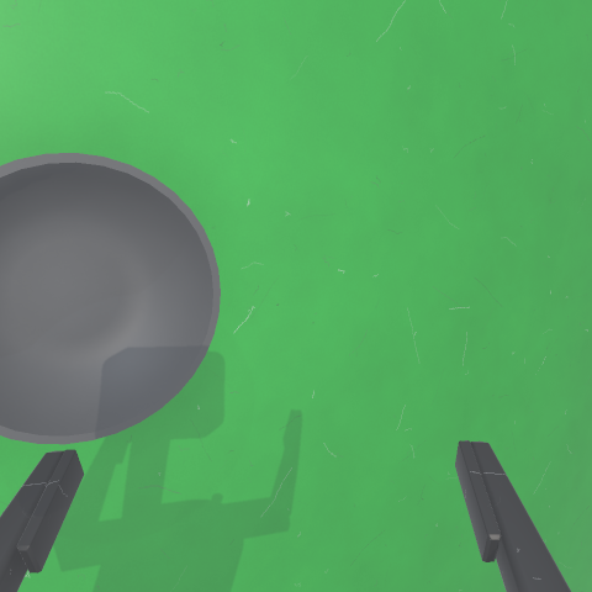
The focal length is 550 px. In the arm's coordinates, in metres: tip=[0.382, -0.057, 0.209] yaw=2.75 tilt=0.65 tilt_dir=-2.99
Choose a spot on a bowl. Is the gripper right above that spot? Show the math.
Bowl: pixel (65, 297)
Going straight down, the gripper lands at: (103, 313)
Gap right in the image ≈ -0.012 m
Gap up in the image ≈ 0.009 m
Image right, in the arm's axes = (cos(yaw), sin(yaw)) = (cos(2.75), sin(2.75)) = (-0.924, 0.382)
Image up, in the arm's axes = (-sin(yaw), cos(yaw)) = (-0.382, -0.924)
Move = gap right × image right + gap up × image up = -0.012 × (-0.924, 0.382) + 0.009 × (-0.382, -0.924) = (0.008, -0.013) m
Target = tip + move = (0.382, -0.057) + (0.008, -0.013) = (0.390, -0.070) m
Distance to move = √(0.008² + (-0.013)²) = 0.015 m
Lined up (within 0.02 m)? 0.015 < 0.02, so yes
